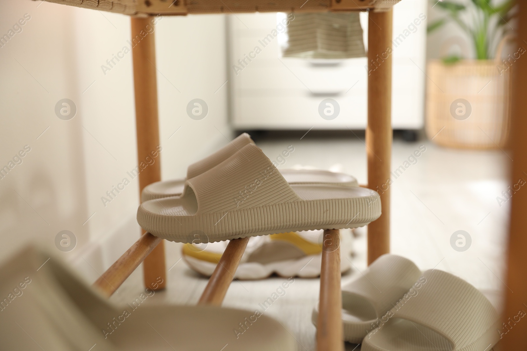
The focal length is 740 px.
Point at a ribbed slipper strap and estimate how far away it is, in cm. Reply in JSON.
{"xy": [241, 184], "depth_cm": 82.2}
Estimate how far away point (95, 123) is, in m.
1.077
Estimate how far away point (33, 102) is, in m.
0.911
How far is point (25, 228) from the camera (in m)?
0.893
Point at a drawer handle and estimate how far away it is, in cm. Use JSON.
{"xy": [326, 93], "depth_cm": 227.8}
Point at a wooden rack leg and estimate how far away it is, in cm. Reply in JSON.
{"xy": [148, 130], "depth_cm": 105.6}
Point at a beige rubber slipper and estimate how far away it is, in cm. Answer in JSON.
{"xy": [253, 205], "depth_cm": 81.1}
